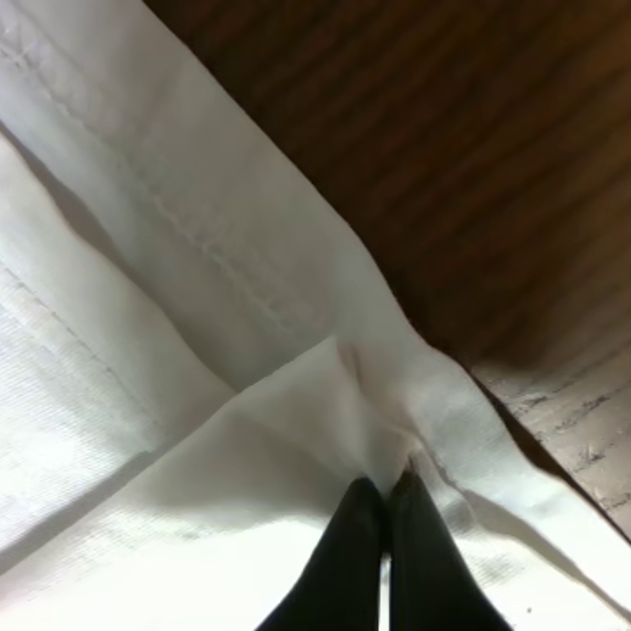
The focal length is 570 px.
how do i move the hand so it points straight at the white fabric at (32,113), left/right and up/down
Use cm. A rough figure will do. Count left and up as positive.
(5, 6)

